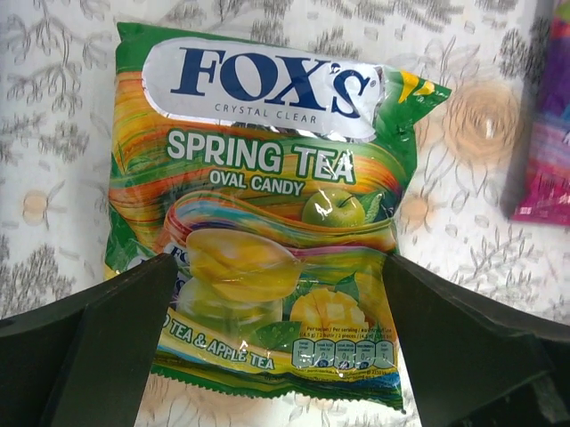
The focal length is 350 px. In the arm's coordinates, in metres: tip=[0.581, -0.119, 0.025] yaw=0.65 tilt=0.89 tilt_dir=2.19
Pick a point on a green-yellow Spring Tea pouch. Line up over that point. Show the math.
Green-yellow Spring Tea pouch: at (267, 205)
Going straight down, the gripper lands at: (278, 261)
Offset right in the image ≈ -0.005 m
Offset up in the image ≈ 0.024 m
Image right, in the arm's axes = (cos(yaw), sin(yaw)) = (cos(0.65), sin(0.65)) = (0.796, 0.605)
Image up, in the arm's axes = (-sin(yaw), cos(yaw)) = (-0.605, 0.796)
Move = offset right × image right + offset up × image up = -0.005 × (0.796, 0.605) + 0.024 × (-0.605, 0.796) = (-0.018, 0.016) m
Goal = tip + move = (0.581, -0.119) + (-0.018, 0.016) = (0.563, -0.103) m
Distance to move = √((-0.018)² + 0.016²) = 0.024 m
Already lined up (within 0.02 m)? 0.024 ≥ 0.02, so no
